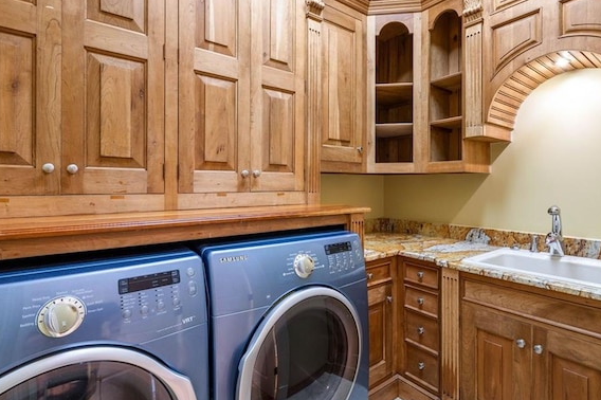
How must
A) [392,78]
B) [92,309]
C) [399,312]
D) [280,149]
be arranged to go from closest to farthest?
[92,309]
[280,149]
[399,312]
[392,78]

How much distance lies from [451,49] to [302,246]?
189cm

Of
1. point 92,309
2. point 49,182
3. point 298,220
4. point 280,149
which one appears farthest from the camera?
point 280,149

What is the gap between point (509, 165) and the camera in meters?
2.06

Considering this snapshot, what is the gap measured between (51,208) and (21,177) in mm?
125

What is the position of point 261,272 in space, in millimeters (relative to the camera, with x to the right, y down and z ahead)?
(-129, 242, 1099)

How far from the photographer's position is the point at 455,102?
7.41 feet

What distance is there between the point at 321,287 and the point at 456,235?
150cm

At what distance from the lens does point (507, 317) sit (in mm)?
1529

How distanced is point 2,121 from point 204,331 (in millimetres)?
886

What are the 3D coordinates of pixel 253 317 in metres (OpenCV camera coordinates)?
(-0.15, 0.38, 1.06)

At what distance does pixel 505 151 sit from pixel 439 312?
3.63 ft

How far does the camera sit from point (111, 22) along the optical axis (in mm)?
1157

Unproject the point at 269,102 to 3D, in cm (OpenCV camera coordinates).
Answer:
(-15, -48, 158)

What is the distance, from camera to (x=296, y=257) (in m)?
1.18

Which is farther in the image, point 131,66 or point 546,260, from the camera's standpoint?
point 546,260

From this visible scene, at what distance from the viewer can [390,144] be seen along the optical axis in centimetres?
252

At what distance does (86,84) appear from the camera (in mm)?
1110

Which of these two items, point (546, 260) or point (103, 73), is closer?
point (103, 73)

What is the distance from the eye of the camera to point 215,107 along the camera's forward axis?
4.61 ft

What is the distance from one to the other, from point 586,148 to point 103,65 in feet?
7.56

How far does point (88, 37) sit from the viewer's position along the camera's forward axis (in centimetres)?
111

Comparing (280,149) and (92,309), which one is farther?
(280,149)
